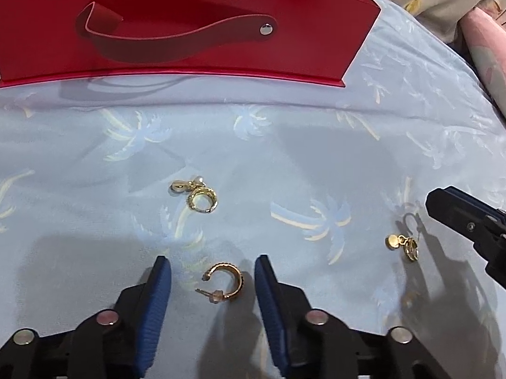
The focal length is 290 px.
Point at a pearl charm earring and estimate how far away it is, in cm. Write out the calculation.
Location: (195, 195)
Edge pixels: (181, 180), (213, 210)
Apparent span = √((213 − 181)² + (210 − 180)²) = 44 px
Actual span ≈ 2.4 cm
Depth = focal length × actual span / apparent span = 290 × 2.4 / 44 = 15.8 cm
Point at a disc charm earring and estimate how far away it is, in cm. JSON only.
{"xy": [406, 247], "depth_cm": 15.2}
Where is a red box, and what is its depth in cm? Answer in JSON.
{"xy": [164, 38], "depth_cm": 15.9}
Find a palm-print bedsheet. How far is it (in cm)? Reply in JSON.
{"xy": [23, 146], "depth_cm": 15.6}
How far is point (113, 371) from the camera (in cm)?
6.2
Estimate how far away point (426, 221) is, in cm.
16.8
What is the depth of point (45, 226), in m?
0.130
